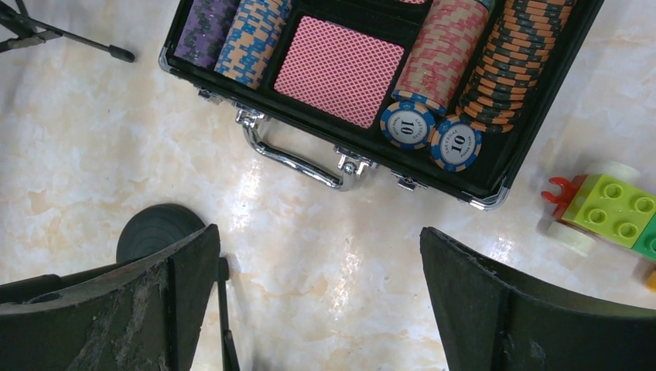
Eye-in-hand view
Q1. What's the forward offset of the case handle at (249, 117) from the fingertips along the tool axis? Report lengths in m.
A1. 0.137

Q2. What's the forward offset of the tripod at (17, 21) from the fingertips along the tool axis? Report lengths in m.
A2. 0.251

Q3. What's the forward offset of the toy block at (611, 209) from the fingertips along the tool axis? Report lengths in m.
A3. 0.031

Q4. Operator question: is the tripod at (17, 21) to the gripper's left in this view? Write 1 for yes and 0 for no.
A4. 1

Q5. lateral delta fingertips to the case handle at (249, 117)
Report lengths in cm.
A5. 5.9 left

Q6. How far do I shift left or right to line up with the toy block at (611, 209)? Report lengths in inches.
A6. 6.5 right

